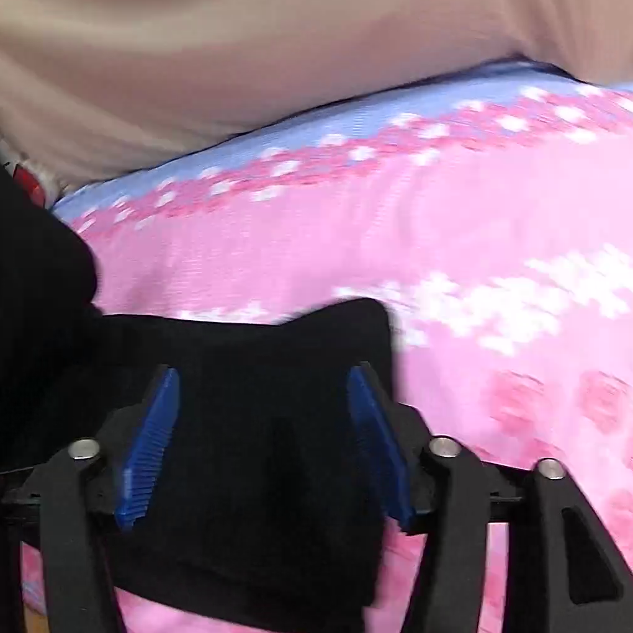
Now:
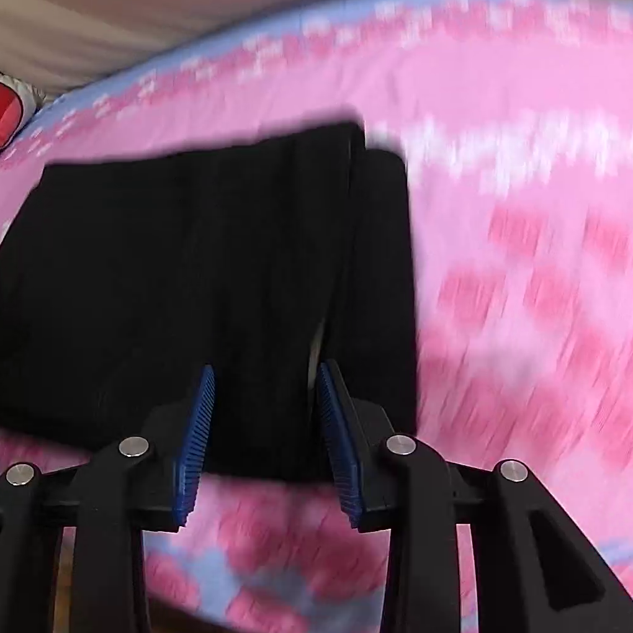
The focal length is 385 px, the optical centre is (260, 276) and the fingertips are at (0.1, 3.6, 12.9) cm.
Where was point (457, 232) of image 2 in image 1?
[457, 394]
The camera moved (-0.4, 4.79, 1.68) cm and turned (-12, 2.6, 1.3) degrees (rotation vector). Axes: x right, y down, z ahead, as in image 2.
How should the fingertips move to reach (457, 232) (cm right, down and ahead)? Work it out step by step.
Same point in image 1: (457, 394)
Lens distortion: too large to triangulate
Estimated depth ~ 19.2 cm
Right of the camera ~ 10.9 cm
Down from the camera ~ -2.4 cm
From the fingertips = (right, down, depth) - fingertips = (10.9, -2.4, 19.2) - (0.1, 3.6, 12.9) = (10.8, -6.0, 6.3) cm
If I closed now, would that point be between the fingertips? no
